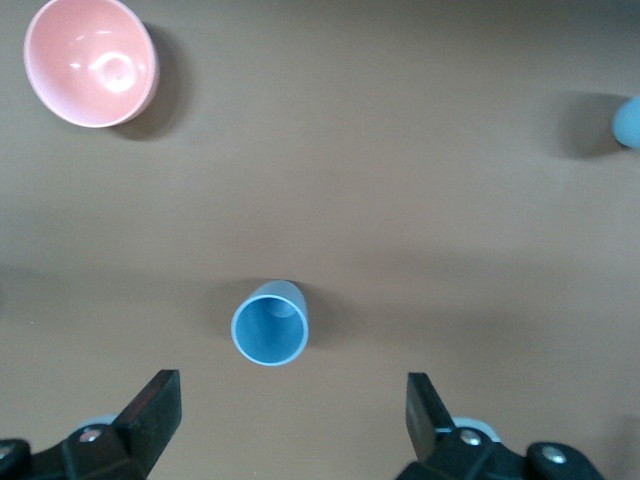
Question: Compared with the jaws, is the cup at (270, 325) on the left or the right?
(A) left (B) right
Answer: A

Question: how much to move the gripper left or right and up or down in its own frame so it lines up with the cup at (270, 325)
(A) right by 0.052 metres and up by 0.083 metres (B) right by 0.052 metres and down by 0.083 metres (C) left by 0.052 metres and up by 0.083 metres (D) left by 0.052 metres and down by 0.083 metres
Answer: D

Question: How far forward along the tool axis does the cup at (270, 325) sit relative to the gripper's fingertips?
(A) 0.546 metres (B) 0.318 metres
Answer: B

